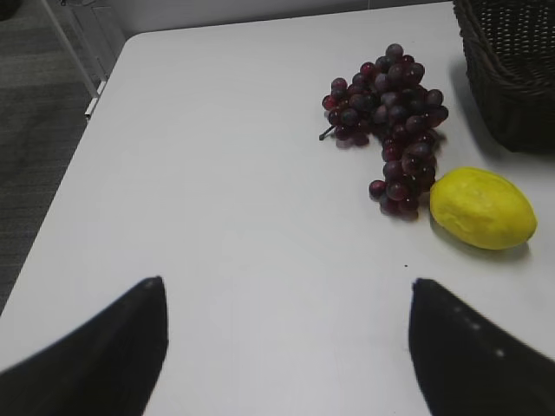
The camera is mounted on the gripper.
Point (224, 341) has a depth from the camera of 34 cm.
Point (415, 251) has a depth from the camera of 37 cm.
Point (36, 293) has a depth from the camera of 38 cm.
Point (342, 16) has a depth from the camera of 63 cm.
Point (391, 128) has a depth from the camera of 42 cm.
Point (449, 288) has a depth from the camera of 35 cm.
